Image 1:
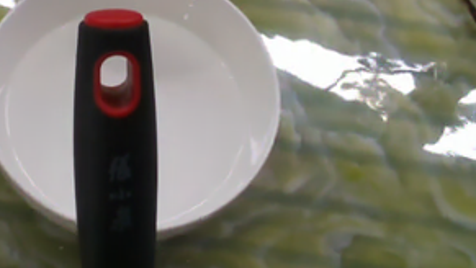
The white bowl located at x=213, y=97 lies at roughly 0.500 metres from the camera.
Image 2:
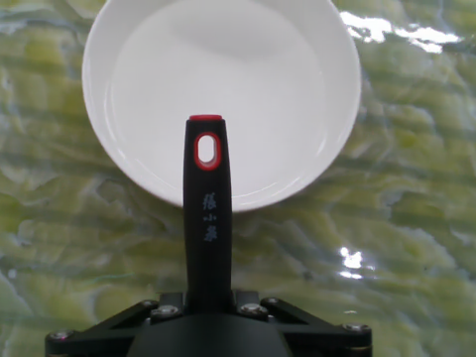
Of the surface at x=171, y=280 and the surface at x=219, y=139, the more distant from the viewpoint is the surface at x=171, y=280.
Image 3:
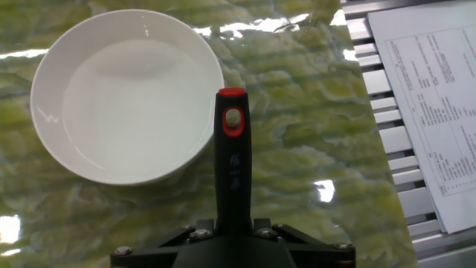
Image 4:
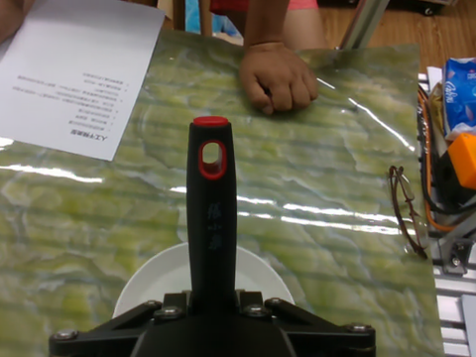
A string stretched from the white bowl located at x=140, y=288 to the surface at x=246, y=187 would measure 0.212 metres.
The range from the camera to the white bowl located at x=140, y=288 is 0.469 metres.
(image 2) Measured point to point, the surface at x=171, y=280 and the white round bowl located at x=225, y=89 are 0.157 metres apart.
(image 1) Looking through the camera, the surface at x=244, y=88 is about 0.490 metres away.
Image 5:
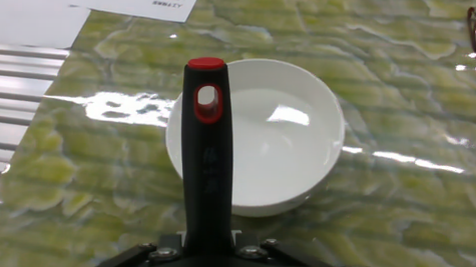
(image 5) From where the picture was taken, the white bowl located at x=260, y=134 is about 0.534 metres away.
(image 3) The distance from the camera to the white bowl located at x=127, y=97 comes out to 0.389 metres.
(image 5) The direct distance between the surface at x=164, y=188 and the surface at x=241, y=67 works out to 0.169 metres.
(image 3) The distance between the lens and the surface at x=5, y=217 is 0.364 metres.
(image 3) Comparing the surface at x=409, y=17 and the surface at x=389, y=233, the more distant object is the surface at x=409, y=17.
